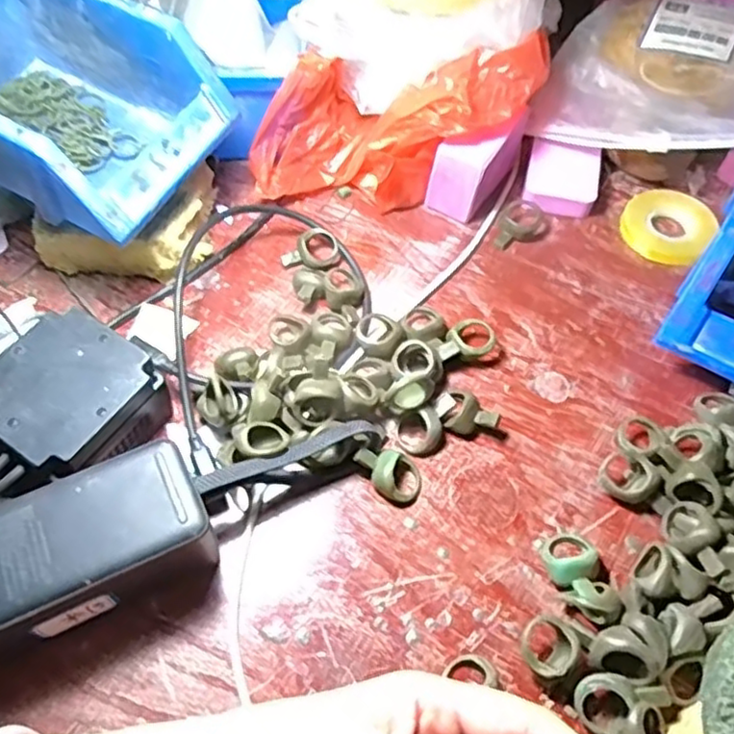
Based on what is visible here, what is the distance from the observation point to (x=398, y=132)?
1.433ft

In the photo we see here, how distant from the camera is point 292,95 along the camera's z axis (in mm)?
430

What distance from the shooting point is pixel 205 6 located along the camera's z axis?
0.47 m

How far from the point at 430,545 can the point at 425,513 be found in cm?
1.7

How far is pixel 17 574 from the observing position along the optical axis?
276 mm

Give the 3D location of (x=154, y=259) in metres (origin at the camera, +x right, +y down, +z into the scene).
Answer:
(-0.132, -0.067, 0.408)

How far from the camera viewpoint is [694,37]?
48.6 centimetres

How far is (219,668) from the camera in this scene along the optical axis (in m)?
0.31

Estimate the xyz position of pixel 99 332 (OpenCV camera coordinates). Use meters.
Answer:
(-0.141, -0.018, 0.345)

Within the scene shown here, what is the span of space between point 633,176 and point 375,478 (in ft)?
0.99

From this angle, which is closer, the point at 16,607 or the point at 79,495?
the point at 16,607

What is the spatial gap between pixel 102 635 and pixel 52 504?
6.7 cm

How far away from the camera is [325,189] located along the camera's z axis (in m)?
0.48

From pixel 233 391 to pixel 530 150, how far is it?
0.28 metres

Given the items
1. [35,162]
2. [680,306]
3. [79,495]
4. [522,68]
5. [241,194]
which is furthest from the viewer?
[241,194]

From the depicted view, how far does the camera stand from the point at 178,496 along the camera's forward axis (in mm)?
301

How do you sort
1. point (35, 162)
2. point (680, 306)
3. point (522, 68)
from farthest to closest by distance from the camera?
point (522, 68)
point (680, 306)
point (35, 162)

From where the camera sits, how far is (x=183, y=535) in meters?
0.29

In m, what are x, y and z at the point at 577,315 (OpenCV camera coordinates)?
(0.129, -0.033, 0.433)

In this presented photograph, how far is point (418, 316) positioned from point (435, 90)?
148mm

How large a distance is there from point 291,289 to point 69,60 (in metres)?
0.23

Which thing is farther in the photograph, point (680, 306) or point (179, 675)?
point (680, 306)

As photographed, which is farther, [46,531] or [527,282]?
[527,282]
